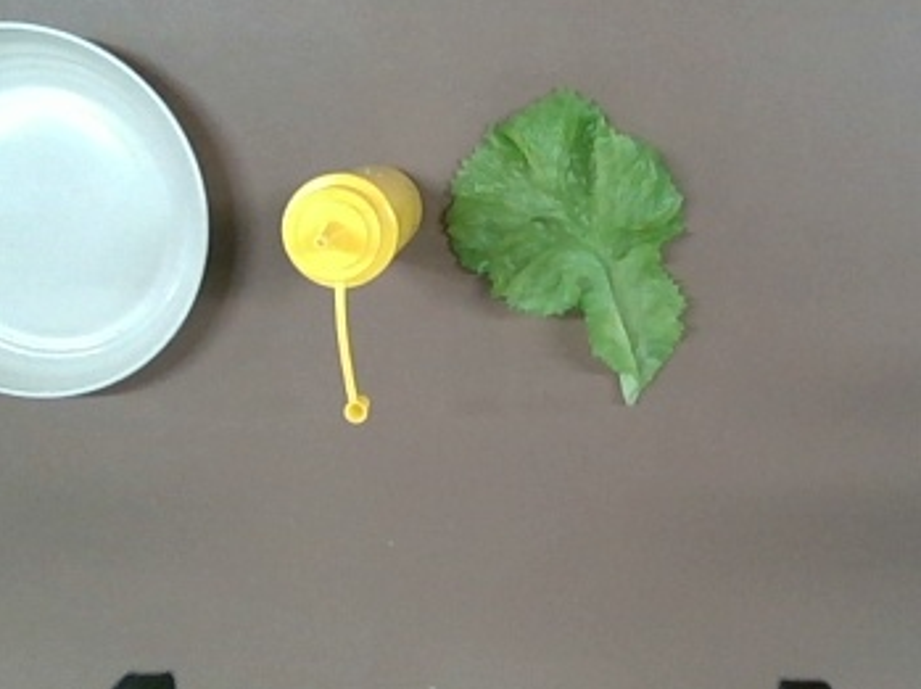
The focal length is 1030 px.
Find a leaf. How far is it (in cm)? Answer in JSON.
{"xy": [566, 207], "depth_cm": 54.5}
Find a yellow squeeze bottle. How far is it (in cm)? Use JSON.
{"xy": [354, 220], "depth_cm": 41.0}
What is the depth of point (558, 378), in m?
0.579
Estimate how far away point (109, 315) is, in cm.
56.6
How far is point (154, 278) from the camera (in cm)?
55.9
